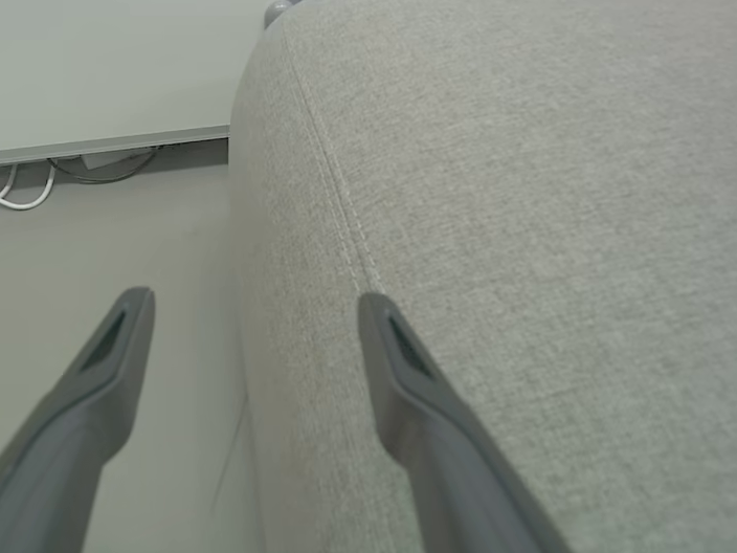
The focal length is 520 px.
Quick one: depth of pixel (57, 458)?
6.0 cm
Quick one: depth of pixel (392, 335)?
9.2 cm
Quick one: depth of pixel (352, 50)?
28.0 cm
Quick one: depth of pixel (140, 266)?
59.5 cm
